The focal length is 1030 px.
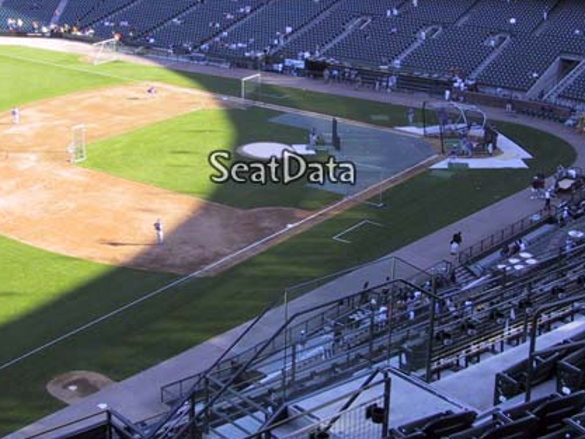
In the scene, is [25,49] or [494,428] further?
[25,49]

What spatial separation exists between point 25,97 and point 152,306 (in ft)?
101

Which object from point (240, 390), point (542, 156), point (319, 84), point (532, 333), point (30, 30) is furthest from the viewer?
point (30, 30)

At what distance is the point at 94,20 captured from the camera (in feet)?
258

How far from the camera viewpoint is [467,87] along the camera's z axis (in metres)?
62.0

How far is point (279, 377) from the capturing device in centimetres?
1991

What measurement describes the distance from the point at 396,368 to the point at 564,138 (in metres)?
38.2

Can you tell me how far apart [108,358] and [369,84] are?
38949 millimetres

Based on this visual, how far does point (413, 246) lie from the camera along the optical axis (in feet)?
127

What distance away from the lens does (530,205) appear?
4295 cm

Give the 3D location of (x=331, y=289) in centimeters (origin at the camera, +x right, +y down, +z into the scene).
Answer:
(126, 224, 3326)

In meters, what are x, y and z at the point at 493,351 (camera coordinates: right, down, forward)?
(3.94, 2.58, 20.42)

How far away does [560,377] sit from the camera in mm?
15041

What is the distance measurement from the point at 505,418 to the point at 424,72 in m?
52.8

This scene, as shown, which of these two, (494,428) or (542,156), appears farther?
(542,156)

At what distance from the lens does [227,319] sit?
32.2 metres

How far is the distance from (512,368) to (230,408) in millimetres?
5276

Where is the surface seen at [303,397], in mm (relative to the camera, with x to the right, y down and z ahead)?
(188, 3008, 17609)

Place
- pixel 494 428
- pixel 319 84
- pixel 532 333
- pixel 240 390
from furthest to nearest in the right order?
pixel 319 84 → pixel 240 390 → pixel 532 333 → pixel 494 428

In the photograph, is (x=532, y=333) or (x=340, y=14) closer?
(x=532, y=333)

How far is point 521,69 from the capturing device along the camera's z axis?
61.8 metres

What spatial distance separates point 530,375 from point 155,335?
17993 millimetres

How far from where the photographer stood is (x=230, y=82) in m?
65.3
